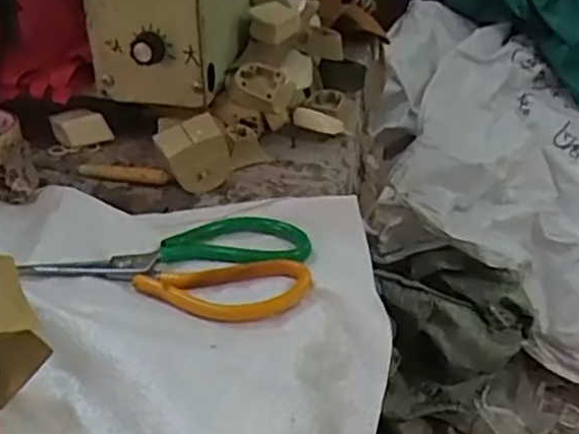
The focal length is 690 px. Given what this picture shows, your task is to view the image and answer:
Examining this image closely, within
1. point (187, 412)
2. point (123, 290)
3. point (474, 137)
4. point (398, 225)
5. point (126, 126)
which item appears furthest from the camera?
point (474, 137)

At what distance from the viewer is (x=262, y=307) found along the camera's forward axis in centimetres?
40.8

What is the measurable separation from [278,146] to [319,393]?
29.6 cm

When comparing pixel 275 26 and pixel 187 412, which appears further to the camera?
pixel 275 26

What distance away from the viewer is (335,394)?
0.387 m

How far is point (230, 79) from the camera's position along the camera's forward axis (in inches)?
24.57

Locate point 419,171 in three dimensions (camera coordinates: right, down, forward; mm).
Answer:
(184, -64, 971)

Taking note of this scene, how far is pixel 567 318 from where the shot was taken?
0.965 m

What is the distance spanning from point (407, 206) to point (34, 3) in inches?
19.83

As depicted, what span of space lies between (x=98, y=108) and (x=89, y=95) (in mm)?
14

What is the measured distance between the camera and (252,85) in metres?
0.597

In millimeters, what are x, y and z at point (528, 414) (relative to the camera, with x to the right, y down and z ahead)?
(360, 297, 1031)

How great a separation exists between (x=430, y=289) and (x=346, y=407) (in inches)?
19.94

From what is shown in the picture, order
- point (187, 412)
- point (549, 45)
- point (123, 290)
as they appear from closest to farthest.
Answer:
point (187, 412) < point (123, 290) < point (549, 45)

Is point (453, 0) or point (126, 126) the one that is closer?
point (126, 126)

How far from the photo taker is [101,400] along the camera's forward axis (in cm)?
34.7

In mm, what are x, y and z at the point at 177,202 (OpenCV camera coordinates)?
(-86, -11, 529)

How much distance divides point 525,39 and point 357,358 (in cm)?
98.8

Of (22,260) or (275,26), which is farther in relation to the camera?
(275,26)

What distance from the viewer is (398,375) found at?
2.965ft

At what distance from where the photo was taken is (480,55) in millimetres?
1192

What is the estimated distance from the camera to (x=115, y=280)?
0.441 meters

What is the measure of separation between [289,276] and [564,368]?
69.8cm
